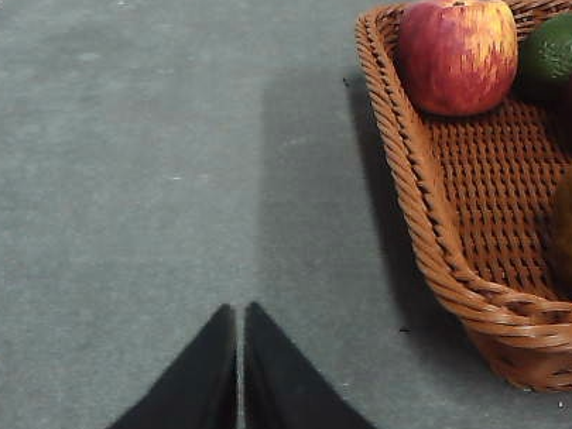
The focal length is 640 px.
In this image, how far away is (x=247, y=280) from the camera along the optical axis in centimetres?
30.4

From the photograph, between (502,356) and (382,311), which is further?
(382,311)

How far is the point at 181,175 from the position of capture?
14.72 inches

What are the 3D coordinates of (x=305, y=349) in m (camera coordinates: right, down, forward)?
(0.008, 0.056, 0.271)

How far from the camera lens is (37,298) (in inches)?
11.55

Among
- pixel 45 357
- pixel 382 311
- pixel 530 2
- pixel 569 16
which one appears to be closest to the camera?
pixel 45 357

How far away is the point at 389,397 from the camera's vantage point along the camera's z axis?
0.254m

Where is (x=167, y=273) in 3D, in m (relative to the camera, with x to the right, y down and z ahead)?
(-0.057, 0.028, 0.308)

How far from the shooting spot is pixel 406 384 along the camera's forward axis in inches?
10.16

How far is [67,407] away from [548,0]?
1.224ft

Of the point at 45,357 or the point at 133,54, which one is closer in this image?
the point at 45,357

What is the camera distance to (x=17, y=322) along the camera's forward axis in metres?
0.281

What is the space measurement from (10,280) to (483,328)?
21.5 cm

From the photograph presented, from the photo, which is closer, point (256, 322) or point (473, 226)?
point (256, 322)

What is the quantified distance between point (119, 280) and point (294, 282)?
0.083m

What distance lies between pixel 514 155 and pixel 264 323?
0.960 feet

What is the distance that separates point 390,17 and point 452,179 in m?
0.127

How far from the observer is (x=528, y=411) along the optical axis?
25.1 centimetres

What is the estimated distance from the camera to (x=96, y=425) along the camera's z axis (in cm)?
24.2

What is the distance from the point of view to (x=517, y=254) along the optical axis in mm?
305

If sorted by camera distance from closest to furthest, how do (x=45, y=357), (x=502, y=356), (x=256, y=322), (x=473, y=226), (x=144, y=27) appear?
1. (x=256, y=322)
2. (x=502, y=356)
3. (x=45, y=357)
4. (x=473, y=226)
5. (x=144, y=27)

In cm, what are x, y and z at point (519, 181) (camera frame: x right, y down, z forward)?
(12.3, -1.8, 35.0)

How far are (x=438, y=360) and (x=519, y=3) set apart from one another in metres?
0.262
